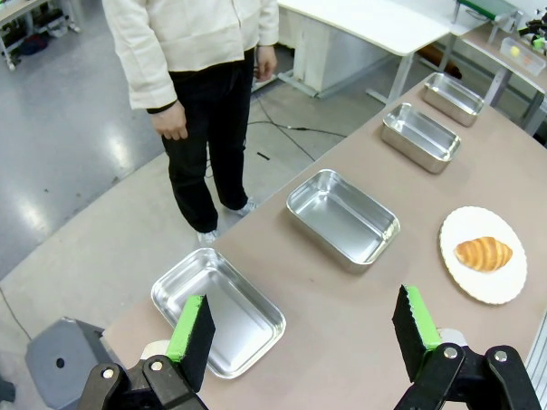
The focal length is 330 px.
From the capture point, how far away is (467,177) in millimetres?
695

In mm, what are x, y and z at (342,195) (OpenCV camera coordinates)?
(129, -19, 604)

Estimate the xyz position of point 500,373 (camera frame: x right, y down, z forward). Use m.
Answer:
(0.069, 0.051, 0.073)

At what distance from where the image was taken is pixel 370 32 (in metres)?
1.14

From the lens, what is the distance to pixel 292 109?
86.69 inches

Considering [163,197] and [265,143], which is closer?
[163,197]

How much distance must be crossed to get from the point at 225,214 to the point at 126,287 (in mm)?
615

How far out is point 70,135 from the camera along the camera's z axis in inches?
79.76

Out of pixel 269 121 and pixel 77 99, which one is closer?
pixel 269 121

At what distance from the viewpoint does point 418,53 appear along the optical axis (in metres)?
2.76

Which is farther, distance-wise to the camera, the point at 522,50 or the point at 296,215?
the point at 522,50

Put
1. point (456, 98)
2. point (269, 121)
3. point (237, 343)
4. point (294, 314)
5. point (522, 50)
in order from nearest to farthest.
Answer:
point (237, 343)
point (294, 314)
point (456, 98)
point (522, 50)
point (269, 121)

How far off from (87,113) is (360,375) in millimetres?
2502

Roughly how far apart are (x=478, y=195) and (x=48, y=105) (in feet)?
9.80

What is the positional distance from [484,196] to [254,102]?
6.014 feet

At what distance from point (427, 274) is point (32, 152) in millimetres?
2521

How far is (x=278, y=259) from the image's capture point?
1.820 ft

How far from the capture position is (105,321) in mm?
1322

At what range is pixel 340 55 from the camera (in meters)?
2.16

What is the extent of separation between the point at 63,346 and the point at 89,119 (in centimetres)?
183.3

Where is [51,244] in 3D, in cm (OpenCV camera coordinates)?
(-123.5, 21.3, 152.6)

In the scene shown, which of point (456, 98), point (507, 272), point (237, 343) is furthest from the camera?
point (456, 98)

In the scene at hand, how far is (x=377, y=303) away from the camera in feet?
1.69
